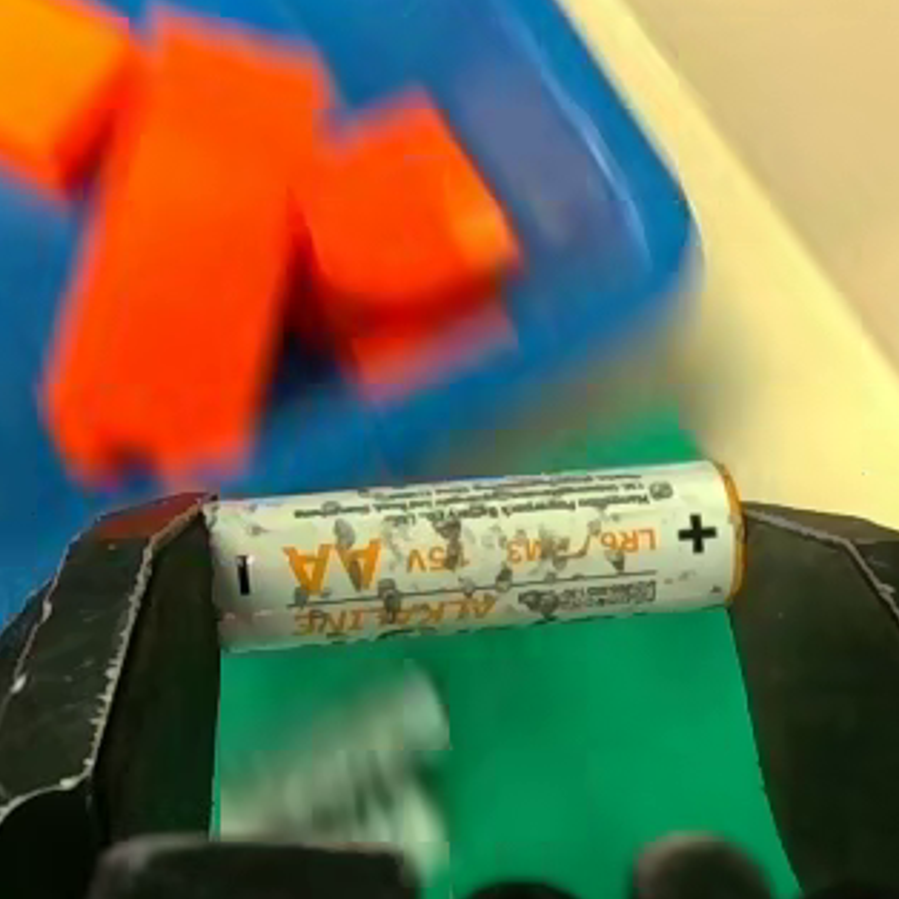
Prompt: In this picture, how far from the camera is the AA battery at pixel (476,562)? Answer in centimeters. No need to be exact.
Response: 10

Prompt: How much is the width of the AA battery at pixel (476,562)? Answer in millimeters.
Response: 13

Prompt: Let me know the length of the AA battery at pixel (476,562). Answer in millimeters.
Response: 47

